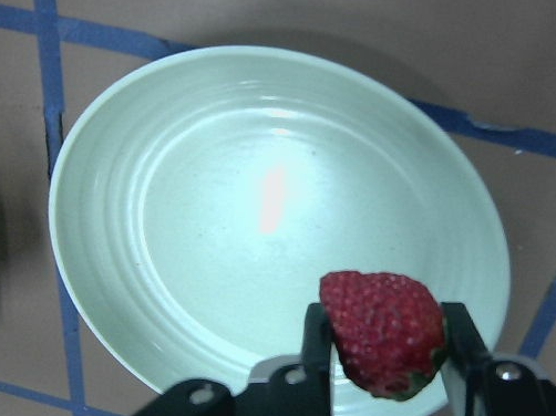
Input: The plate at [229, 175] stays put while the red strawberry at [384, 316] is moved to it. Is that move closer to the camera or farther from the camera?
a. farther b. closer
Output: a. farther
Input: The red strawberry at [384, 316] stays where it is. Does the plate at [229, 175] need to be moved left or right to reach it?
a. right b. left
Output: a. right
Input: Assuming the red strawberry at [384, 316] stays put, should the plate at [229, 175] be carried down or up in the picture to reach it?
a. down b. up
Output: a. down
